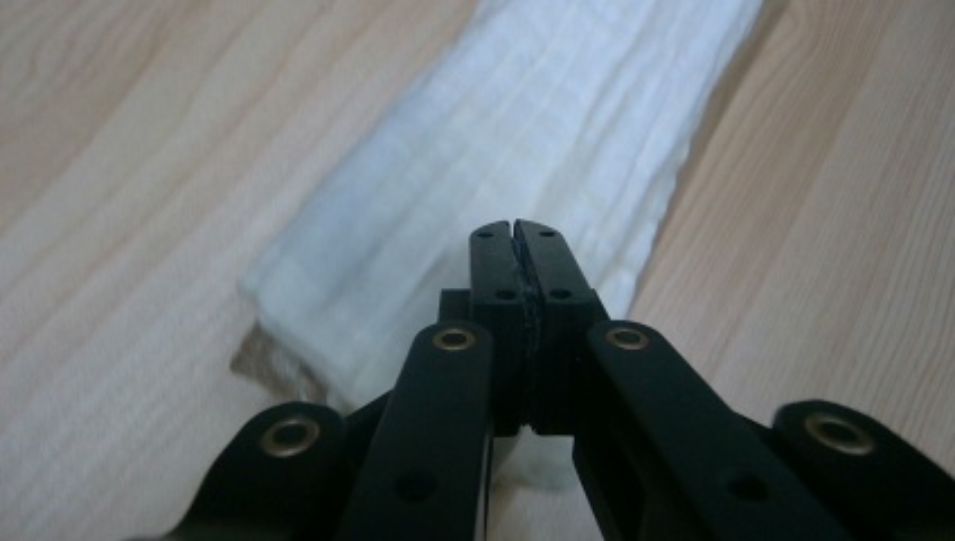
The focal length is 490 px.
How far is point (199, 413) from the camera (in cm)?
10.5
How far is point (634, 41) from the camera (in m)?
0.161
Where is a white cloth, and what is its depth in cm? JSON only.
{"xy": [539, 131], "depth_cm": 14.2}
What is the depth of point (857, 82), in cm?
17.0
